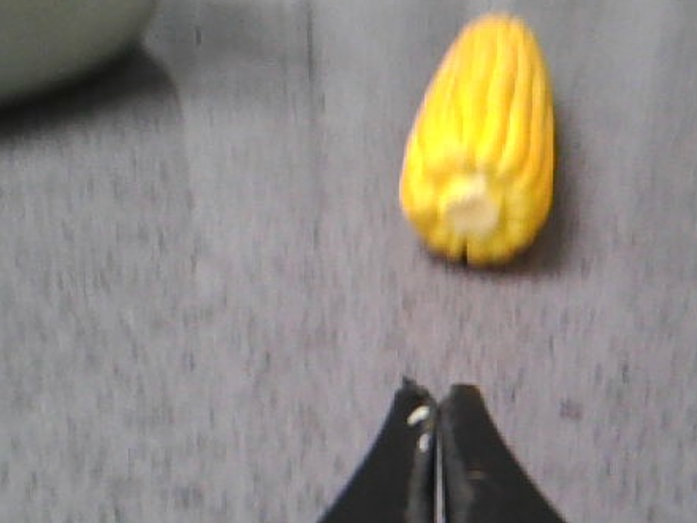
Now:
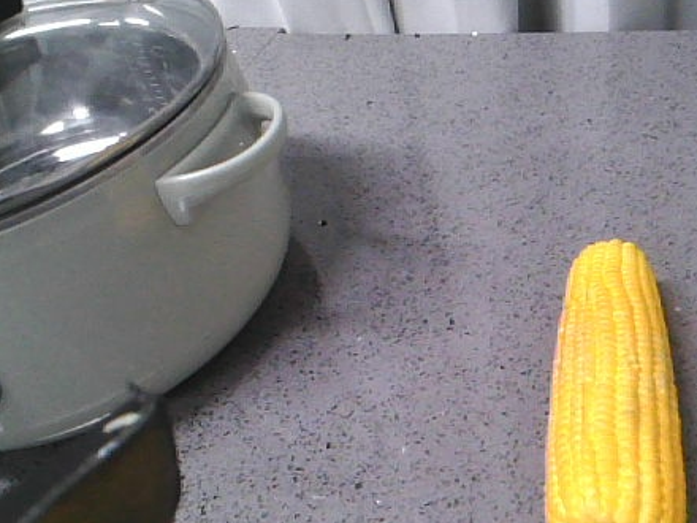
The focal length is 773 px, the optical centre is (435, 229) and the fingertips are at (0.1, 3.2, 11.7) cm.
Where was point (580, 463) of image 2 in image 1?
[444, 124]
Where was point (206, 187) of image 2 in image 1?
out of view
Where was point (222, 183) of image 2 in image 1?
out of view
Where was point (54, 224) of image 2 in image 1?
out of view
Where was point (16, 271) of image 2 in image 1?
out of view
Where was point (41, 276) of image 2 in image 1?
out of view
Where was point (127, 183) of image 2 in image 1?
out of view
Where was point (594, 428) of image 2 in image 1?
[464, 98]
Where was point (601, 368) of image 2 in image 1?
[477, 69]
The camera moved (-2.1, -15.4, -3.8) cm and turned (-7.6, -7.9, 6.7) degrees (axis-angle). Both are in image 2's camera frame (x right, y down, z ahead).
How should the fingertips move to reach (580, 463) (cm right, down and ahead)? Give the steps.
Match in image 1: (444, 124)
Lens distortion: small
With the camera's turn undone = (444, 124) rotated by (7.6, 7.9, -6.7) degrees = (534, 9)
Parallax in y = 9 - 463 = -454 px
Pixels from centre = 9 - 229 = -220 px
Depth = (focal length * move down - pixels from centre * move ahead) / parallax = (773 * (-15.4) - (-220) * (-3.8)) / (-454) = (-11904.2 - 836) / (-454) = -12740.2 / (-454) = 28.1 cm
Right of the camera = (x - centre x) * depth / focal length = (580 - 435) * 28.1 / 773 = 5.3 cm
Down from the camera = (y - centre y) * depth / focal length = (463 - 229) * 28.1 / 773 = 8.5 cm
Offset = (right, down, depth) - fingertips = (5.3, 8.5, 28.1) - (0.1, 3.2, 11.7) = (5.2, 5.3, 16.4) cm
Would closing now pinch that exact spot? no
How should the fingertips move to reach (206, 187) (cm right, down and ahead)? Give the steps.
Match in image 1: out of view, so can't triangulate
Estimated depth: about 32.7 cm
Right of the camera = (x - centre x) * depth / focal length = (206 - 435) * 32.7 / 773 = -9.7 cm
Down from the camera = (y - centre y) * depth / focal length = (187 - 229) * 32.7 / 773 = -1.8 cm
Offset = (right, down, depth) - fingertips = (-9.7, -1.8, 32.7) - (0.1, 3.2, 11.7) = (-9.8, -5.0, 21.0) cm
Would closing now pinch that exact spot? no
